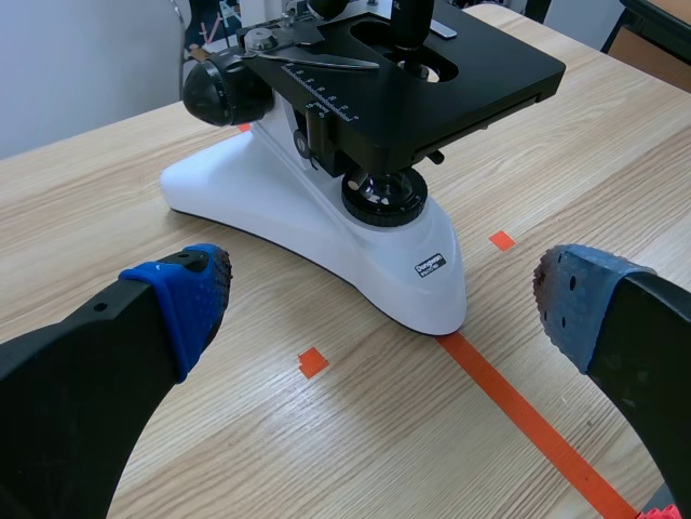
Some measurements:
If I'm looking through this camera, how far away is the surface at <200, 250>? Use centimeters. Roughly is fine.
About 11 centimeters.
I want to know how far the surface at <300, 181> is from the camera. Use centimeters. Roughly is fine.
Roughly 34 centimeters from the viewpoint.
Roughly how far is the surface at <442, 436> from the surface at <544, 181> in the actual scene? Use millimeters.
roughly 304 millimeters
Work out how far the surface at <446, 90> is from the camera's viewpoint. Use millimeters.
It's about 220 millimeters away.
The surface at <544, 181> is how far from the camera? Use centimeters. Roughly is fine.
I'd estimate 46 centimeters.
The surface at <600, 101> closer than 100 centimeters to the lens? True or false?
true
